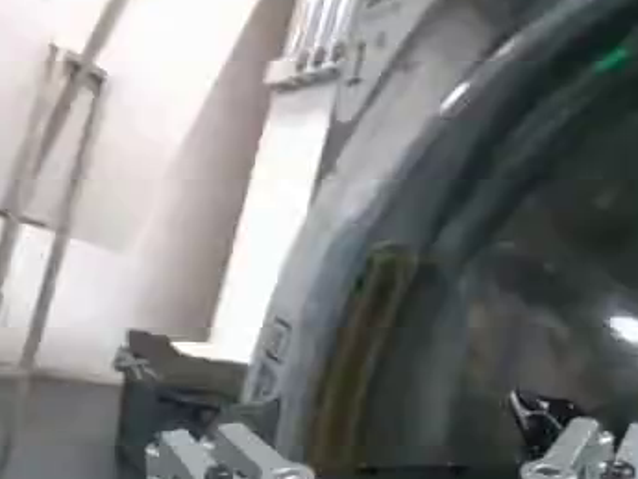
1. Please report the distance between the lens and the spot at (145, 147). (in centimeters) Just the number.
159
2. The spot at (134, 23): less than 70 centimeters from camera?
Nope
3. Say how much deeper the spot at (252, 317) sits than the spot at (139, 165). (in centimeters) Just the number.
46
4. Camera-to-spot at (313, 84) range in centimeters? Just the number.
203
